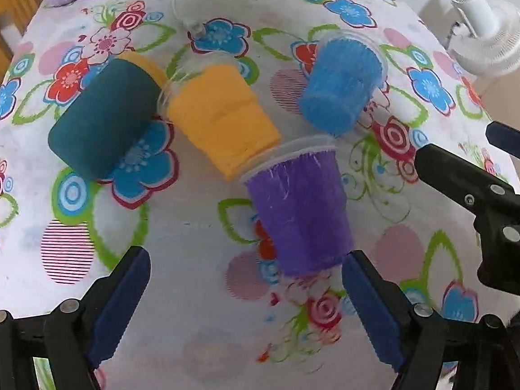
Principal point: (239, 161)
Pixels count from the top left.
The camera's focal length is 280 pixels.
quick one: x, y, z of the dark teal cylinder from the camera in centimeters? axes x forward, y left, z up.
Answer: (19.5, 10.7, 4.4)
